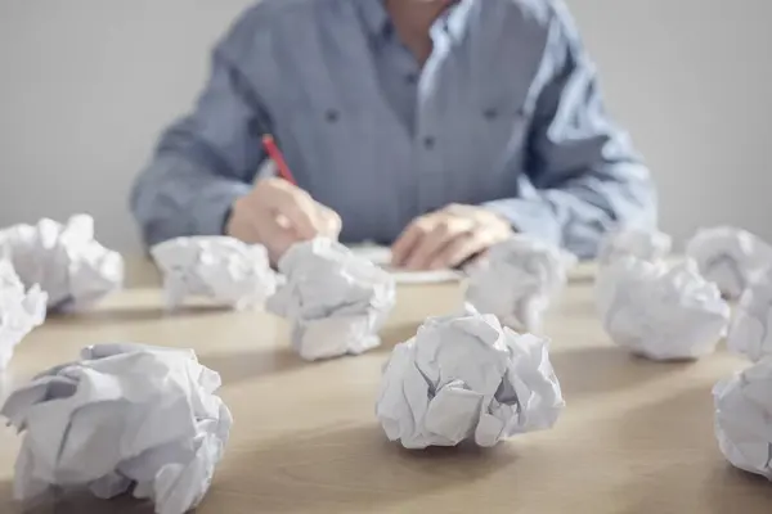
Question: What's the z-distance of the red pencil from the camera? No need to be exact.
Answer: ~1.8 metres

